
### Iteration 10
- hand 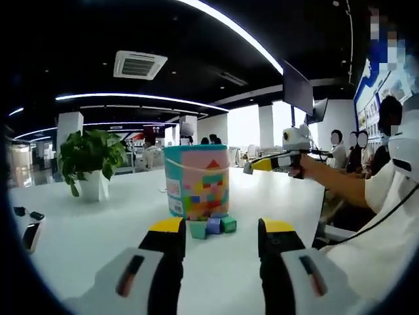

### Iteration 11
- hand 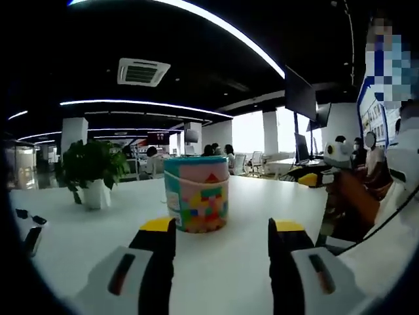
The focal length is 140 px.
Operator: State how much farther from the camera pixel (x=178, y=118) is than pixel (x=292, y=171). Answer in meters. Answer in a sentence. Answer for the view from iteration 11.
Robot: The range offset of pixel (x=178, y=118) beyond pixel (x=292, y=171) is 5.45 metres.
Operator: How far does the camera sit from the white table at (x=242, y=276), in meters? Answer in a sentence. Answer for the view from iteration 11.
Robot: Seen from the camera, the white table at (x=242, y=276) lies at a depth of 0.18 metres.
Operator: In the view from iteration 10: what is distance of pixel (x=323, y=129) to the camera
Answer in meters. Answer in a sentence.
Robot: Seen from the camera, pixel (x=323, y=129) lies at a depth of 3.45 metres.
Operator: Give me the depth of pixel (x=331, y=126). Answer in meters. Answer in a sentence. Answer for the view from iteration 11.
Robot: In camera coordinates, pixel (x=331, y=126) has a depth of 3.23 metres.
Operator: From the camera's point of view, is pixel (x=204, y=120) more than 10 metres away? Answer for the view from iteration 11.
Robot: No
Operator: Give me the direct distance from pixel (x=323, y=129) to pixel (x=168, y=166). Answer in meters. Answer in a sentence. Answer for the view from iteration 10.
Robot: Measured point to point, pixel (x=323, y=129) and pixel (x=168, y=166) are 4.80 metres apart.
